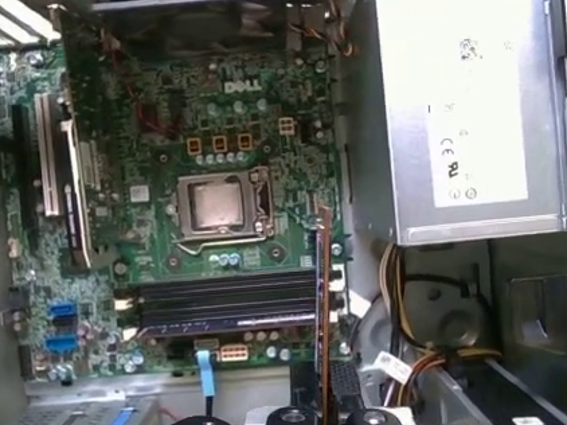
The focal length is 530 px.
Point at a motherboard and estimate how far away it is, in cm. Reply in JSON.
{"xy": [168, 184], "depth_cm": 38.5}
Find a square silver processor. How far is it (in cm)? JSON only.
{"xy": [229, 205], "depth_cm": 38.0}
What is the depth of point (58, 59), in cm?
38.3
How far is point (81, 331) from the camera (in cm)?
37.9
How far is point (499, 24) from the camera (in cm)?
23.8
